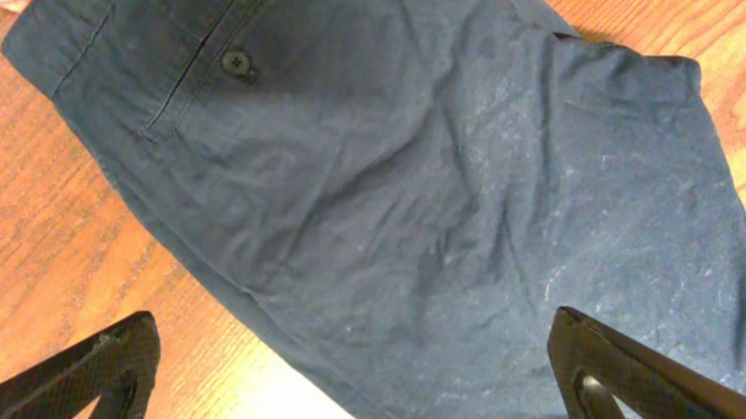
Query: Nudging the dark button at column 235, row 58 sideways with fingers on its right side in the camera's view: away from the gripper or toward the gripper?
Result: away from the gripper
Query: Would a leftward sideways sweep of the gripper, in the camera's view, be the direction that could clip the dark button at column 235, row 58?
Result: yes
